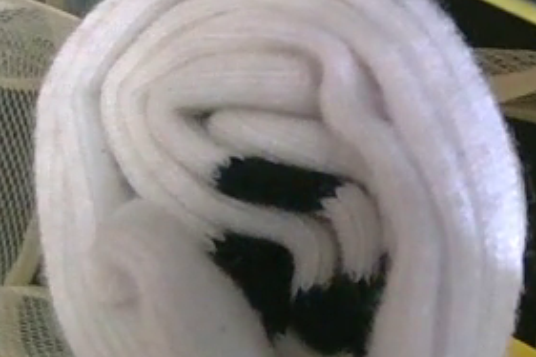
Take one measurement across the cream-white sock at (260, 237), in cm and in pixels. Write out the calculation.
Real span ≈ 4.1 cm
Edges: (42, 237), (523, 237)
Span in pixels = 523 - 42 = 481 px
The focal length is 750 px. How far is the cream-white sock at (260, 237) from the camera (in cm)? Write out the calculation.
Depth = focal length · real span / span in pixels = 750 · 4.1 / 481 = 6.4 cm
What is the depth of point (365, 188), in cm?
6.3
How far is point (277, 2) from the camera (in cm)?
6.3
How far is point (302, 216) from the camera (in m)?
0.07
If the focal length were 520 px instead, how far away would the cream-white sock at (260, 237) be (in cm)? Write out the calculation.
Depth = focal length · real span / span in pixels = 520 · 4.1 / 481 = 4.4 cm
